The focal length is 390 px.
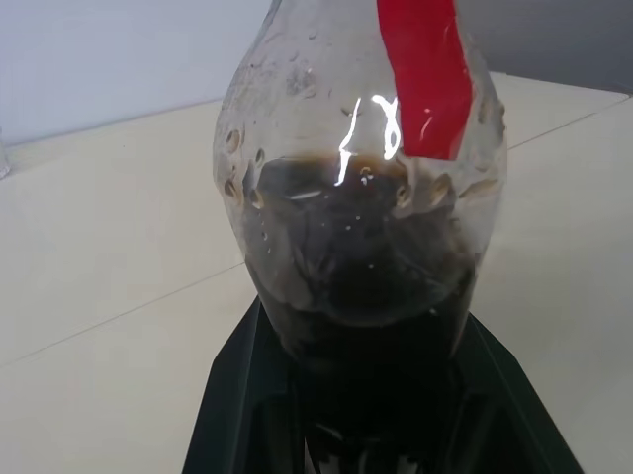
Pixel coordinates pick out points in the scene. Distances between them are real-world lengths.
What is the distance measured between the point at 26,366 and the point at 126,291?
0.191ft

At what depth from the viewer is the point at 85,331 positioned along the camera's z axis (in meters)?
0.202

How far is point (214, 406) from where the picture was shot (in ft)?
0.193

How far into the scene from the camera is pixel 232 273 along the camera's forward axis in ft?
0.765

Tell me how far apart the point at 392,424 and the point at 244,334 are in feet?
0.097

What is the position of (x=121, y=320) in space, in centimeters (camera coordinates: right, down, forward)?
(-10.4, 4.3, 20.7)

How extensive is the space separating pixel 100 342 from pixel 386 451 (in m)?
0.180

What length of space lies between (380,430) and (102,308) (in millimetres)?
200

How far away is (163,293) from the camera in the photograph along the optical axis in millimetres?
222

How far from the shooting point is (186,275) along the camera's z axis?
235 millimetres

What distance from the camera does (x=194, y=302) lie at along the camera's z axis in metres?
0.215

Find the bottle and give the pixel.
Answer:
[366,248]

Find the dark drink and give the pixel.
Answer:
(366, 307)

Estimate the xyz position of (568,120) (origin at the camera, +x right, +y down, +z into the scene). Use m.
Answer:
(0.248, -0.117, 0.378)

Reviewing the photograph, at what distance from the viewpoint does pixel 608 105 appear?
0.407m

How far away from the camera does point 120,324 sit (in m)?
0.205
